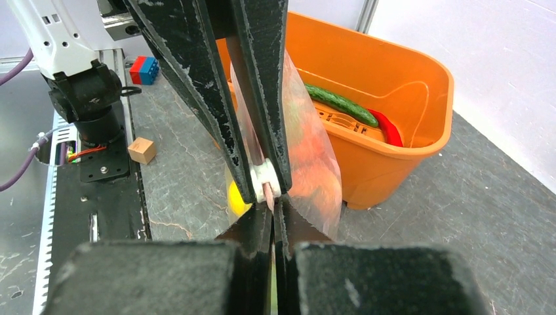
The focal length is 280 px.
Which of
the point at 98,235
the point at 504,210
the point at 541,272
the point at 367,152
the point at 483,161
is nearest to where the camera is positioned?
the point at 367,152

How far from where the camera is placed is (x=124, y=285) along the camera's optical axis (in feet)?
0.102

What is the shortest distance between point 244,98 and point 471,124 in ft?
2.348

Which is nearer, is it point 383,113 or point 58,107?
point 58,107

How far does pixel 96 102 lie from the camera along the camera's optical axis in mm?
407

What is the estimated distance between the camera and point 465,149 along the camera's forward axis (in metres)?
0.590

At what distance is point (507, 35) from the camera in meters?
0.572

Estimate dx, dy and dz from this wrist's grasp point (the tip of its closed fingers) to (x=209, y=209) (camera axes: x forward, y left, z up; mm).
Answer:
(285, 101, -61)

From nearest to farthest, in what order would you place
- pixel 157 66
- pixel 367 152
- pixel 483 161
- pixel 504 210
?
pixel 367 152 < pixel 504 210 < pixel 483 161 < pixel 157 66

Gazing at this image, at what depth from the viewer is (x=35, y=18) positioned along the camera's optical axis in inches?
12.94

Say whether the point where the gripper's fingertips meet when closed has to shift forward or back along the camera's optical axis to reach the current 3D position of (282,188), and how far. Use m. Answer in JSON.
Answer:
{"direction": "back", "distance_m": 0.033}

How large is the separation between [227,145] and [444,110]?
1.270 ft

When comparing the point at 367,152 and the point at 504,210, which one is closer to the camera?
the point at 367,152

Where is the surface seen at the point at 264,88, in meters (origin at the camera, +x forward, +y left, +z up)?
(0.093, 0.004, 0.023)

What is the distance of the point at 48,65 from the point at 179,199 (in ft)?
0.798

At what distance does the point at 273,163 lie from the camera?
107mm

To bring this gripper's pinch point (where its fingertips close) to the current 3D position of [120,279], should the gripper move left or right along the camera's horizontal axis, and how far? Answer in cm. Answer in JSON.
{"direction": "left", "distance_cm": 1.6}

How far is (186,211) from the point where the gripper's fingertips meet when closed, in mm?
316

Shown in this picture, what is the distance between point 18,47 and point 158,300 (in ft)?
2.763

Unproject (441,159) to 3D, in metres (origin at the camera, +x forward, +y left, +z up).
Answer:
(0.561, -0.328, -0.003)

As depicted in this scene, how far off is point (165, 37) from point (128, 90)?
1.562 feet

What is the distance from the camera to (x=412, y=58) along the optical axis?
1.624 ft

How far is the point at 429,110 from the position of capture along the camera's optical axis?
0.470m

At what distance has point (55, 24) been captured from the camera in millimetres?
342

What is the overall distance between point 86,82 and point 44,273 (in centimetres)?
25.2

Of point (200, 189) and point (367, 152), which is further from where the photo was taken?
point (200, 189)

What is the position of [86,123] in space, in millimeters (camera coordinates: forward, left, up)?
(437, 295, 54)
